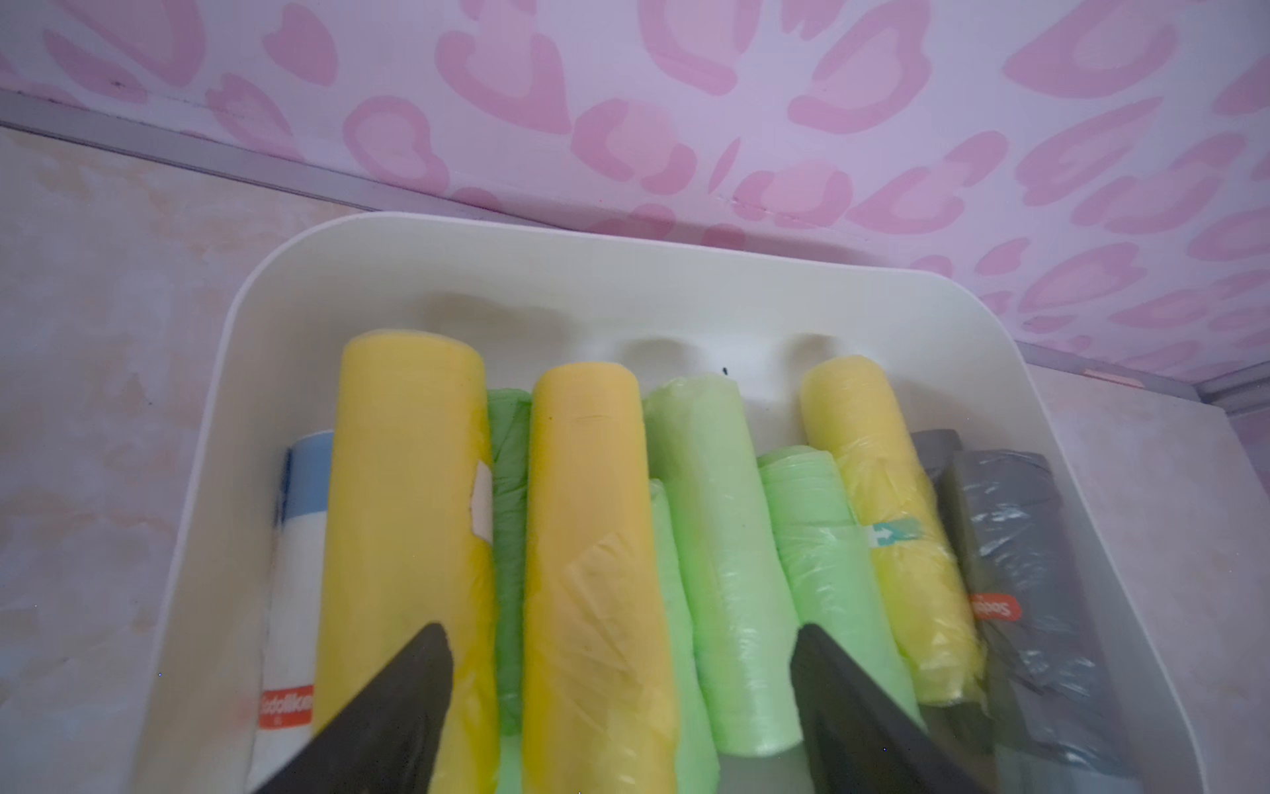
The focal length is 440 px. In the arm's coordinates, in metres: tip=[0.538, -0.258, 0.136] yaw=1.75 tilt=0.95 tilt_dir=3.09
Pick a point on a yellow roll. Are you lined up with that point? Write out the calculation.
Yellow roll: pixel (596, 552)
Where the gripper would land if it went straight down: (582, 639)
Error right in the picture ~ 0.004 m
Error up in the picture ~ 0.024 m
Picture right, in the arm's axes = (cos(yaw), sin(yaw)) = (cos(1.75), sin(1.75)) = (-0.178, 0.984)
Picture up, in the arm's axes = (-sin(yaw), cos(yaw)) = (-0.984, -0.178)
Move = error right * picture right + error up * picture up = 0.004 * (-0.178, 0.984) + 0.024 * (-0.984, -0.178) = (-0.024, 0.000) m
Goal = tip + move = (0.538, -0.258) + (-0.024, 0.000) = (0.514, -0.258) m
Length of the move = sqrt((-0.024)**2 + 0.000**2) = 0.024 m
Lined up (within 0.02 m)? 0.024 >= 0.02, so no
